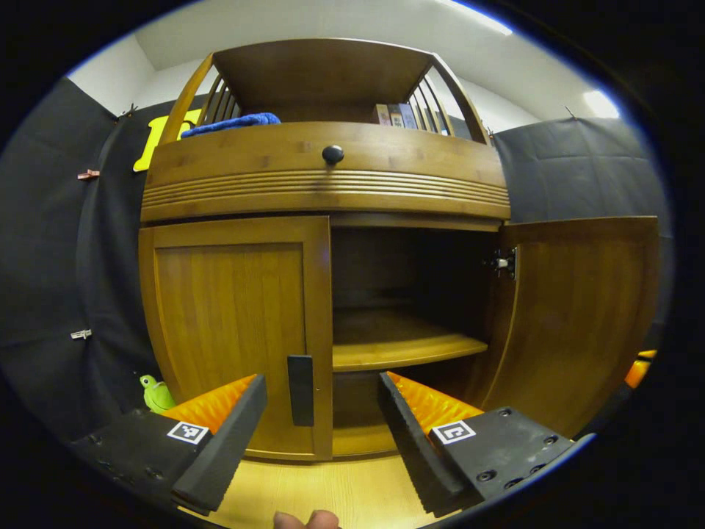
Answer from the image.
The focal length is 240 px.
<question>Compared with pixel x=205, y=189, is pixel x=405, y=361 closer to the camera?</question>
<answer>no</answer>
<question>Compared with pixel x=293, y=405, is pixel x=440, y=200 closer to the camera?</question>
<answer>no</answer>
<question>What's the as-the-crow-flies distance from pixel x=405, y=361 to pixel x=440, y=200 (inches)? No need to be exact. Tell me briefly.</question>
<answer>Somewhere around 10 in.</answer>
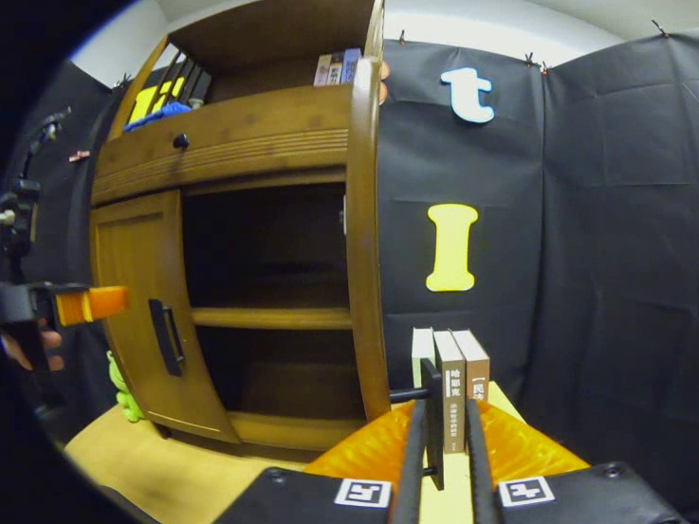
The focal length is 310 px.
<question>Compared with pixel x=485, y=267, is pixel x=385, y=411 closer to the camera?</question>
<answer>yes</answer>
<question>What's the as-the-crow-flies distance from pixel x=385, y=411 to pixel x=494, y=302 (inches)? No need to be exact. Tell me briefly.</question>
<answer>Somewhere around 39 in.</answer>
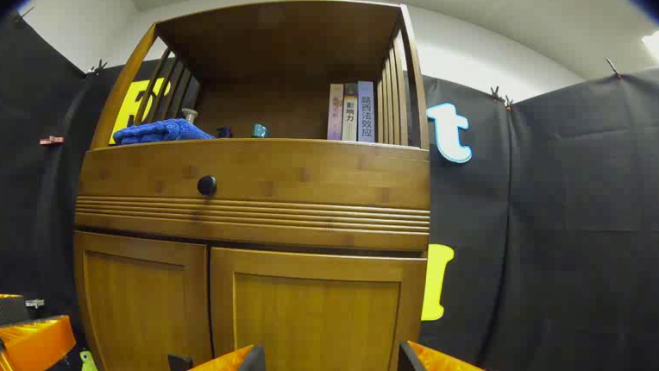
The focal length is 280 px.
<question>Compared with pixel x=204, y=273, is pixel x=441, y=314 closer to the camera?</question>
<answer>no</answer>
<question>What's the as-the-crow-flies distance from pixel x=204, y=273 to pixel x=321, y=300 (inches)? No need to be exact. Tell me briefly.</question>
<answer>Somewhere around 6 in.</answer>
